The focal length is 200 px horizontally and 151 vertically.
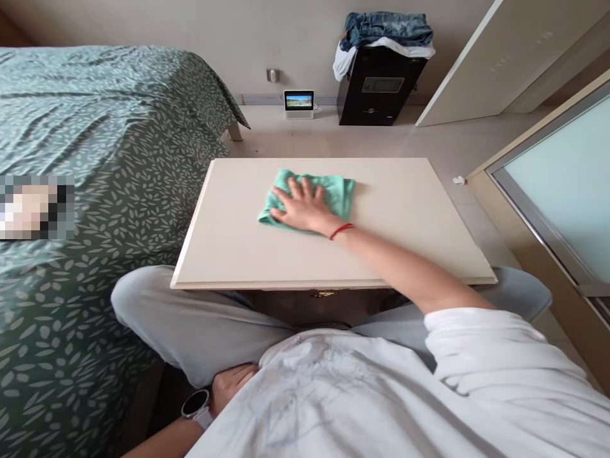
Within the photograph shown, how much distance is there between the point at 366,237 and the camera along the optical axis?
30.2cm

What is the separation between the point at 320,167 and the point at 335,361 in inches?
19.90

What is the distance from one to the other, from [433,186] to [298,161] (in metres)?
0.329

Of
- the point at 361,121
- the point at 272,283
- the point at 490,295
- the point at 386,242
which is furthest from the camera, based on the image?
the point at 361,121

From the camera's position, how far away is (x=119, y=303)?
304 mm

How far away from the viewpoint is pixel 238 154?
1335 millimetres

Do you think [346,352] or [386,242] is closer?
[386,242]

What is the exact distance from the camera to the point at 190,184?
25.67 inches

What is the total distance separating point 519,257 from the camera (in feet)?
3.623

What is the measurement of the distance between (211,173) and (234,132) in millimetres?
1070

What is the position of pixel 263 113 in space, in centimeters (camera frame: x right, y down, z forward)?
(-30.2, -110.3, 143.7)

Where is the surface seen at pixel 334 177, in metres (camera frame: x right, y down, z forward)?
(0.065, -0.148, 0.435)

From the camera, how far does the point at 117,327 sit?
375mm

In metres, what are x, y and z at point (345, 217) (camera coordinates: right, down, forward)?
(0.078, -0.030, 0.384)

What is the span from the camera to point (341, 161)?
49.8 cm

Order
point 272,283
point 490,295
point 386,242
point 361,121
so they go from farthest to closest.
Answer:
point 361,121, point 490,295, point 272,283, point 386,242

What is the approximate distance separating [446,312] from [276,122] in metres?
1.683

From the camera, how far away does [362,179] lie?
18.00 inches

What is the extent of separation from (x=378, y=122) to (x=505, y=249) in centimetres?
137.2

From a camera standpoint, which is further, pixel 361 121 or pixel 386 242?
pixel 361 121

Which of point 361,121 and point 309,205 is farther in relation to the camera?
point 361,121

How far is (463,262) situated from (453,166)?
2201mm

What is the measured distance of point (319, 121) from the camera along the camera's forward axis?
1.470 m
